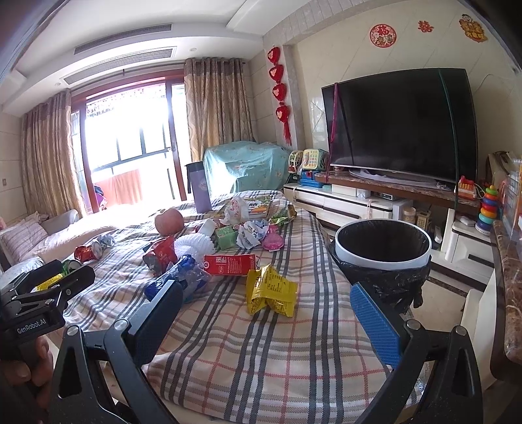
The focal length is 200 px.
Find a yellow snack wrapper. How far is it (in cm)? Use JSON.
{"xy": [267, 287], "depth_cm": 23.4}
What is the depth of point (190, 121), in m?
2.29
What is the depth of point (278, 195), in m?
0.82
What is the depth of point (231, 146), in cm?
243.2
